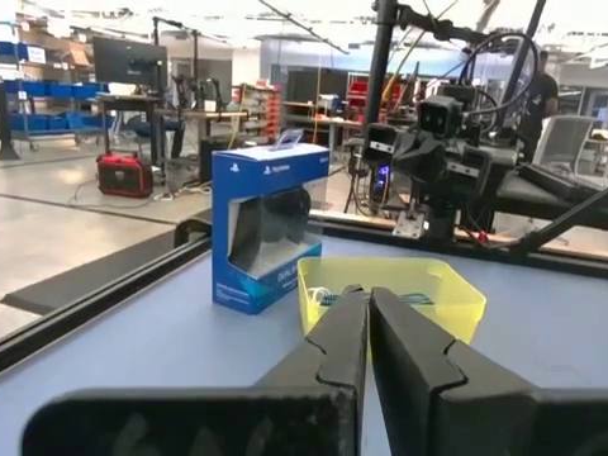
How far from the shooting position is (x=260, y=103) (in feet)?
17.06

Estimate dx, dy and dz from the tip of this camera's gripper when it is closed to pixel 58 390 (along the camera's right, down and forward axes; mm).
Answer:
(-249, 134, 291)

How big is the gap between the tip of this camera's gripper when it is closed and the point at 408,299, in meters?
0.45

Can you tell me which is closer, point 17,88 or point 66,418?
point 66,418

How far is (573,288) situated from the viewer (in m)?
0.70

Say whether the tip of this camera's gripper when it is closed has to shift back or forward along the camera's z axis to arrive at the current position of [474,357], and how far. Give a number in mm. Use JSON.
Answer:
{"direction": "back", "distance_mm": 43}

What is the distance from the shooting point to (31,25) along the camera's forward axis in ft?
16.68

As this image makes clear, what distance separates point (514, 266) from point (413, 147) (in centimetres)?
39.7

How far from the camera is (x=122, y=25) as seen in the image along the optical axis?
5.27 metres

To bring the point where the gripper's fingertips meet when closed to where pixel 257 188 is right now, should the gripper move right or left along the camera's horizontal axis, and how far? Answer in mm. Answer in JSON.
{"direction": "left", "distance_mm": 72}

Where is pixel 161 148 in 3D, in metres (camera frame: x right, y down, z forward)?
(-1.530, -0.854, 4.543)

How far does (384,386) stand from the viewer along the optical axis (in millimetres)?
87

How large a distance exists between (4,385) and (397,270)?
44.5cm

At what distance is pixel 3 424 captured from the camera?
0.36m

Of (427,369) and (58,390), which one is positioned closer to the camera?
(427,369)

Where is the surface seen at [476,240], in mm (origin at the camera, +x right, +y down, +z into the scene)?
(358, 25, 825)

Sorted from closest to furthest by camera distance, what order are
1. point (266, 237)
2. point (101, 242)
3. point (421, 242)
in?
point (266, 237), point (421, 242), point (101, 242)

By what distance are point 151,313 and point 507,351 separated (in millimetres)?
459

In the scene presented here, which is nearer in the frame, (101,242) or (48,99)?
(101,242)

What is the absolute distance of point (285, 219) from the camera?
58.9cm

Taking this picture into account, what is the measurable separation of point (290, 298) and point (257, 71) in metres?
5.31

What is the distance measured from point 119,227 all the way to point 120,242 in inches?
13.96

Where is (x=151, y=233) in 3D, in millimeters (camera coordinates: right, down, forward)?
(-1181, 45, 3274)

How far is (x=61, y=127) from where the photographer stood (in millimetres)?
5295

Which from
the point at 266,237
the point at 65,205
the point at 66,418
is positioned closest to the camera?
the point at 66,418

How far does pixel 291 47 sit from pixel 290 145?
205.69 inches

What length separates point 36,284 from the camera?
244.4 cm
